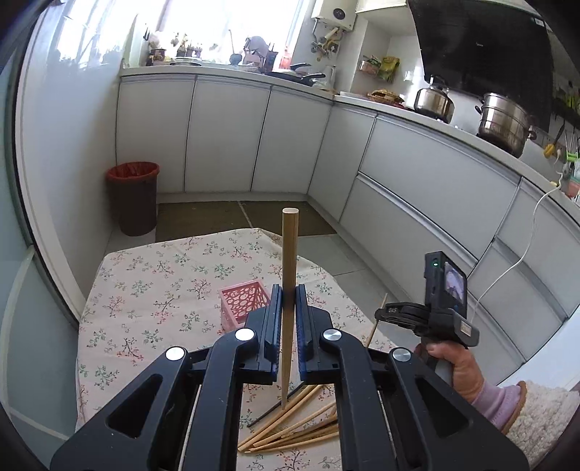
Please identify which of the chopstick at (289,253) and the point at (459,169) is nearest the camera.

The chopstick at (289,253).

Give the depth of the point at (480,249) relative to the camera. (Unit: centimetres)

55.2 cm.

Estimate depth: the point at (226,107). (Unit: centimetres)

96.7 cm.

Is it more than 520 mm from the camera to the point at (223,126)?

Yes.

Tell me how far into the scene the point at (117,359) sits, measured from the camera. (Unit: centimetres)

25.4 cm.

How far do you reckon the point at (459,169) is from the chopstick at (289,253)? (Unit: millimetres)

816 mm.

